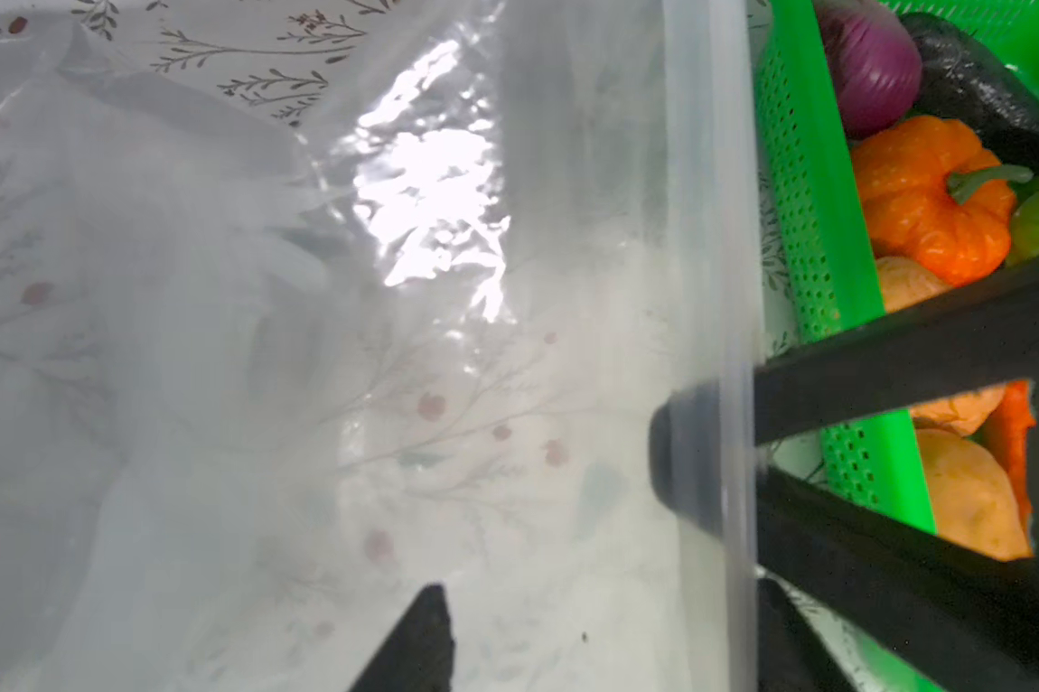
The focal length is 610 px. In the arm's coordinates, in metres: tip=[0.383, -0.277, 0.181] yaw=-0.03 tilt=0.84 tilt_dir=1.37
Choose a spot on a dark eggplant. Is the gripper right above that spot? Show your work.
Dark eggplant: pixel (971, 92)
Going straight down, the gripper lands at: (514, 556)
Error right in the picture ≈ 0.228 m
Error up in the picture ≈ 0.205 m
Picture right, in the arm's axes = (cos(yaw), sin(yaw)) = (cos(-0.03), sin(-0.03)) = (1.000, -0.030)
Picture up, in the arm's axes = (-sin(yaw), cos(yaw)) = (0.030, 1.000)
Move = error right · picture right + error up · picture up = 0.228 · (1.000, -0.030) + 0.205 · (0.030, 1.000) = (0.234, 0.198) m
Goal = tip + move = (0.383, -0.277) + (0.234, 0.198) = (0.617, -0.079) m
Distance to move = √(0.234² + 0.198²) = 0.307 m
Lined up (within 0.02 m)? 0.307 ≥ 0.02, so no
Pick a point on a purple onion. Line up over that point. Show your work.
Purple onion: pixel (869, 51)
Going straight down, the gripper lands at: (514, 556)
Error right in the picture ≈ 0.147 m
Error up in the picture ≈ 0.196 m
Picture right, in the arm's axes = (cos(yaw), sin(yaw)) = (cos(-0.03), sin(-0.03)) = (1.000, -0.030)
Picture up, in the arm's axes = (-sin(yaw), cos(yaw)) = (0.030, 1.000)
Move = error right · picture right + error up · picture up = 0.147 · (1.000, -0.030) + 0.196 · (0.030, 1.000) = (0.153, 0.192) m
Goal = tip + move = (0.383, -0.277) + (0.153, 0.192) = (0.536, -0.085) m
Distance to move = √(0.153² + 0.192²) = 0.246 m
Lined up already (within 0.02 m)? 0.246 ≥ 0.02, so no
